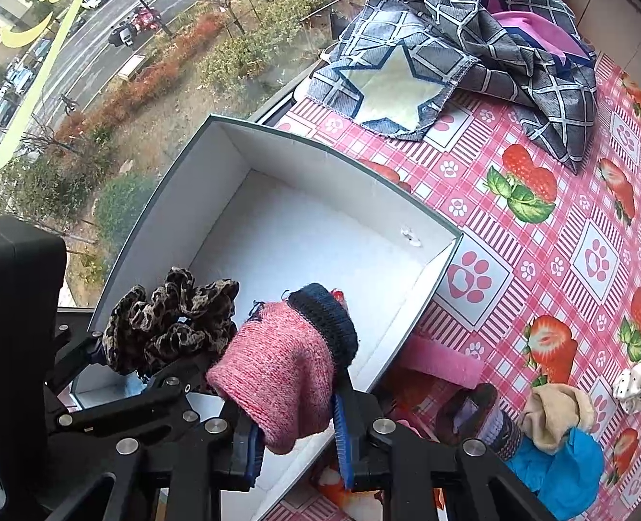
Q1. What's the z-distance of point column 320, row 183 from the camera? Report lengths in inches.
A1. around 9 inches

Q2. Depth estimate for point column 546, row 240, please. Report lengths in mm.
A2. around 235 millimetres

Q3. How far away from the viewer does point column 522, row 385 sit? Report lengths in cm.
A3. around 22 centimetres

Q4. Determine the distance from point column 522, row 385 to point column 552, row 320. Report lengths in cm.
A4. around 7 centimetres

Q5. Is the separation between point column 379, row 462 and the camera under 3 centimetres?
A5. no

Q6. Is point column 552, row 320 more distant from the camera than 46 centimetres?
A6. no

